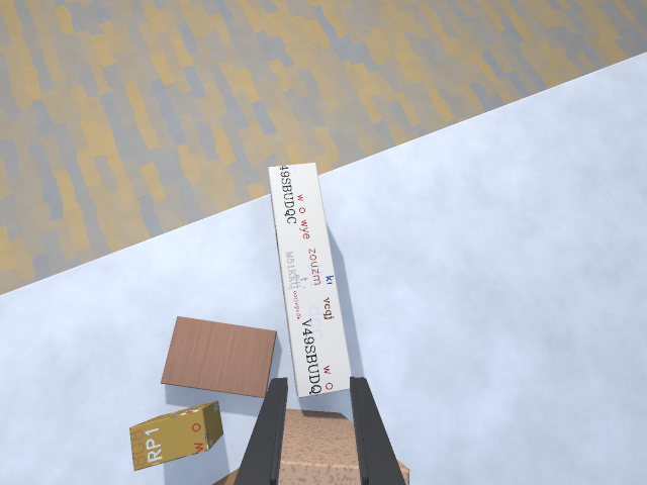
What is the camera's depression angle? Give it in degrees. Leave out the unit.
72
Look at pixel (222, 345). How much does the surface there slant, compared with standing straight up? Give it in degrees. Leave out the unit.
90
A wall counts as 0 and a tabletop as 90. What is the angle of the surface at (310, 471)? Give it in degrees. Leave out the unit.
89
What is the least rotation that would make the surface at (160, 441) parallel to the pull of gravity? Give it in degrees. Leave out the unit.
90
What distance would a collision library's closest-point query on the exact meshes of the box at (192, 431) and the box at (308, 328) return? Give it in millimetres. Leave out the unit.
63
